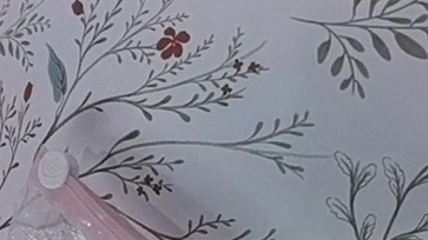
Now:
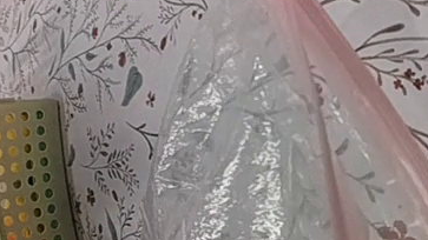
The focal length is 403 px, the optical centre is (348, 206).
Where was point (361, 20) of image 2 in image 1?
[105, 130]
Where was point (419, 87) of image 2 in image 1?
[158, 192]
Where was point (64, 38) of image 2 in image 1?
out of view
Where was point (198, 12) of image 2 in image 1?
out of view
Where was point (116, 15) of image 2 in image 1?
out of view
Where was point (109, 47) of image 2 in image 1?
out of view
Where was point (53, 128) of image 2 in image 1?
out of view
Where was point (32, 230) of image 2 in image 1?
out of view
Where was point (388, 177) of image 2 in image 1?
out of view
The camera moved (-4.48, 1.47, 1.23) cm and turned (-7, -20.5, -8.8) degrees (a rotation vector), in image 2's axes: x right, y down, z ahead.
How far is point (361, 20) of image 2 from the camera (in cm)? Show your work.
In image 1: (105, 130)
Lens distortion: too large to triangulate
Depth: about 15.8 cm
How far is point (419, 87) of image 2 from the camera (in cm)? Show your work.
In image 1: (158, 192)
Lens distortion: too large to triangulate
Depth: about 15.4 cm
